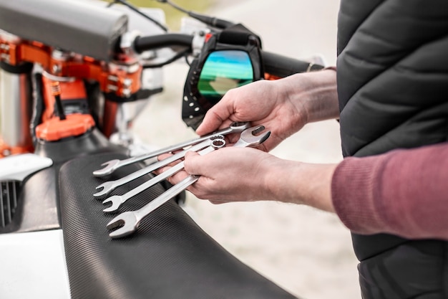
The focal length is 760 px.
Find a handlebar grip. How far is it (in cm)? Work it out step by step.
Position in the image: (285, 64)
Edge pixels: (263, 62), (321, 69)
Size in the image = √((321 − 263)² + (69 − 62)²) = 58 px
Physical size ≈ 9.7 cm
Distance = focal length × physical size / size in the image = 760 × 9.7 / 58 = 127.1 cm
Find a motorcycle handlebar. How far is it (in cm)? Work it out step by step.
Position in the image: (267, 57)
Edge pixels: (137, 39), (323, 67)
Size in the image = √((323 − 137)² + (67 − 39)²) = 188 px
Physical size ≈ 31.0 cm
Distance = focal length × physical size / size in the image = 760 × 31.0 / 188 = 125.3 cm
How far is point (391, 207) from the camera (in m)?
0.86
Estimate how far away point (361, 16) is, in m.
0.96
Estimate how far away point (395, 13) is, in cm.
92.3
